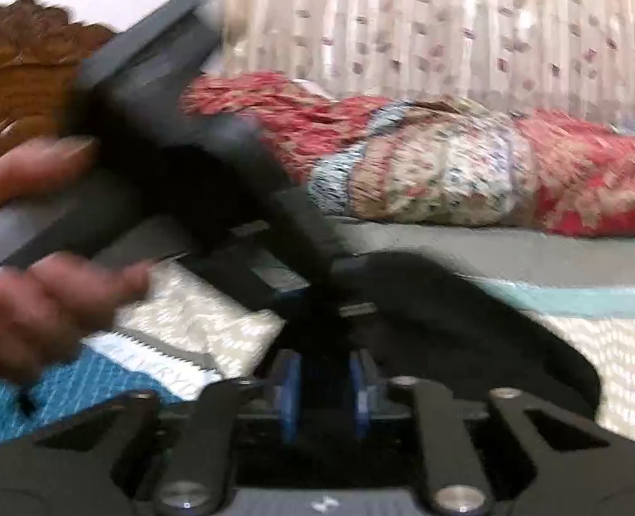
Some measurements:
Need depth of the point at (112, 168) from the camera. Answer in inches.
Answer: About 6.7 in from the camera.
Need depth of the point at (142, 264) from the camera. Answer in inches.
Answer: About 7.1 in from the camera.
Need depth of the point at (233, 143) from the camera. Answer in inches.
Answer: About 6.2 in from the camera.
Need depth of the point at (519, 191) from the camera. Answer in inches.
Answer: About 30.0 in from the camera.
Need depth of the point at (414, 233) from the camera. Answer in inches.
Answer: About 32.2 in from the camera.
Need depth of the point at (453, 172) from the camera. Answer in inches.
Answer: About 32.3 in from the camera.
